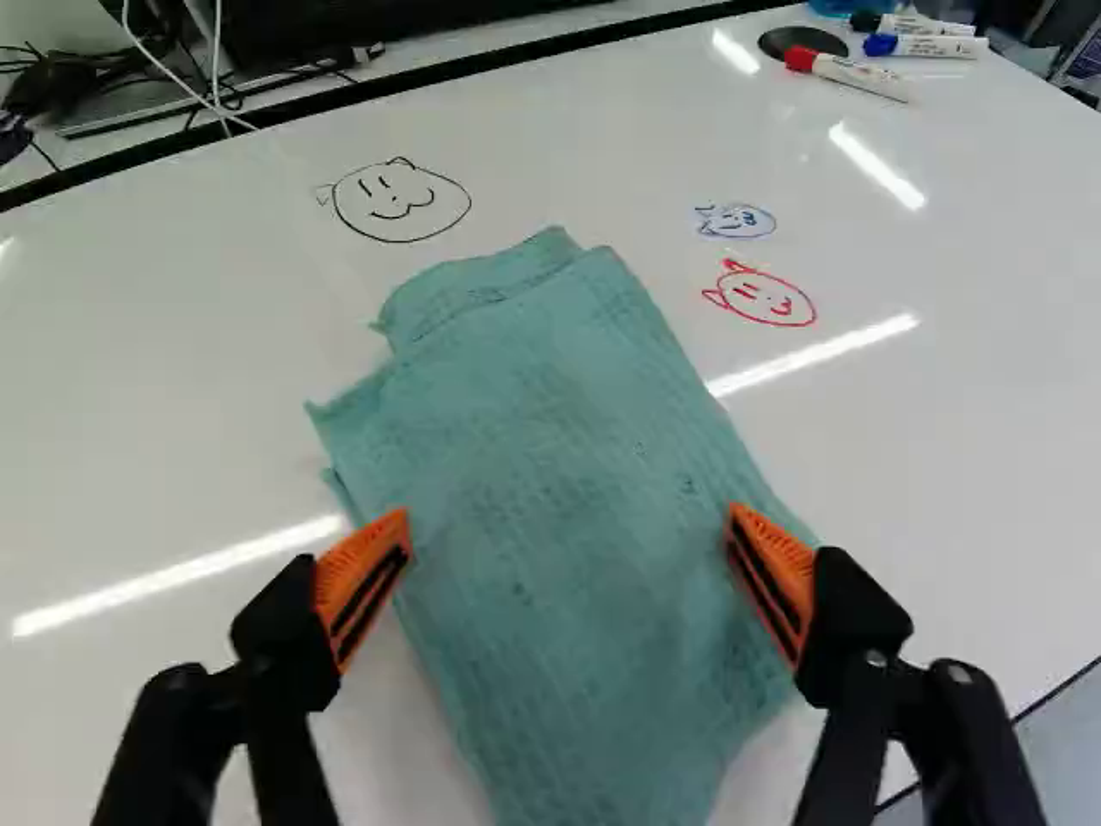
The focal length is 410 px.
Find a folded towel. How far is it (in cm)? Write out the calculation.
Position in the image: (551, 467)
Edge pixels: (401, 625), (750, 459)
Size in pixels = sqrt((750 - 401)^2 + (625 - 459)^2) = 386 px
Physical size: about 17.2 cm
Distance = focal length * physical size / size in pixels = 410 * 17.2 / 386 = 18.3 cm
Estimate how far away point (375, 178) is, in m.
0.334
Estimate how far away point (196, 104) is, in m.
0.387
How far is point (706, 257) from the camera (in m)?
0.276
